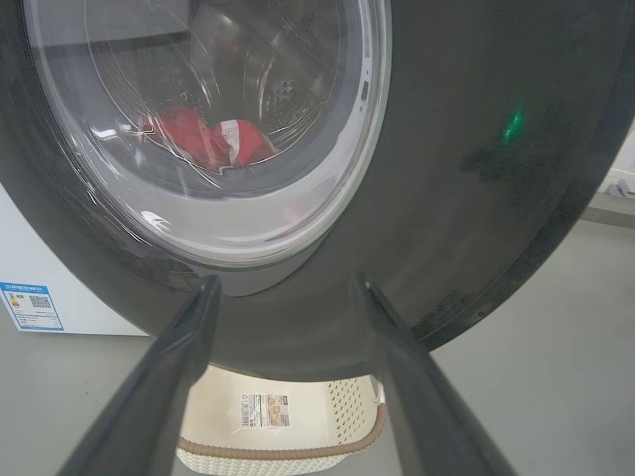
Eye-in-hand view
Question: The paper label at pixel x=262, y=412 — real length?
a: 0.083m
b: 0.057m
c: 0.039m
d: 0.027m
Answer: a

